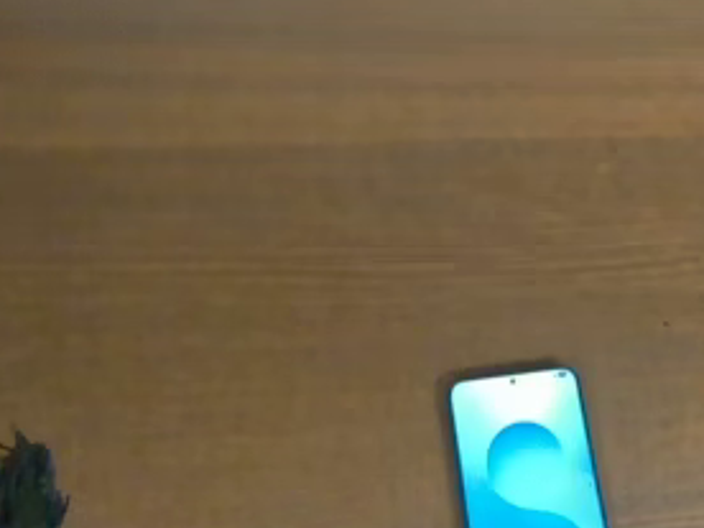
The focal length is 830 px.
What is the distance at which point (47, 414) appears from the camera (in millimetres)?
473

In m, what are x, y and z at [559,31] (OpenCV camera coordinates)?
(0.143, -0.160, 0.551)

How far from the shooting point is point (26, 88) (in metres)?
0.538

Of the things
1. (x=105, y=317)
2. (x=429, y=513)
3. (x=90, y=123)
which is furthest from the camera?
(x=90, y=123)

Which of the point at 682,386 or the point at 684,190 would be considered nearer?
the point at 682,386

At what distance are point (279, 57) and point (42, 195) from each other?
0.167 meters

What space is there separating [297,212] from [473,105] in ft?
0.443

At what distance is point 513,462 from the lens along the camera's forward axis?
17.83 inches

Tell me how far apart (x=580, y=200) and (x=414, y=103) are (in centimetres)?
12.4

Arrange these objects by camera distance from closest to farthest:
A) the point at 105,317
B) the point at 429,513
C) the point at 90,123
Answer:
1. the point at 429,513
2. the point at 105,317
3. the point at 90,123

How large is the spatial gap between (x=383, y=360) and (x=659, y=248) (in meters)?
0.186

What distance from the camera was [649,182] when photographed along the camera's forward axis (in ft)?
1.689

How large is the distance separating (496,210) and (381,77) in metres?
0.117

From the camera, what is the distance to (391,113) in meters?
0.531

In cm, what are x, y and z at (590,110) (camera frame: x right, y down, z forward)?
(15.8, -10.2, 53.1)

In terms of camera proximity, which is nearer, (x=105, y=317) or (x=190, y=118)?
(x=105, y=317)

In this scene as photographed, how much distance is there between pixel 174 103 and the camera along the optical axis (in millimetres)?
534

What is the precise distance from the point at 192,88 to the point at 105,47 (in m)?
0.064

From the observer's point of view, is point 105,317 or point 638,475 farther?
point 105,317

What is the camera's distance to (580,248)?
0.501 m

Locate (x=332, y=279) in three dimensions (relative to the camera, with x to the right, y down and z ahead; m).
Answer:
(-0.010, 0.009, 0.496)

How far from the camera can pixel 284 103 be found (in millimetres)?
534

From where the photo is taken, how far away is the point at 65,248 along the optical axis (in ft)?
1.654
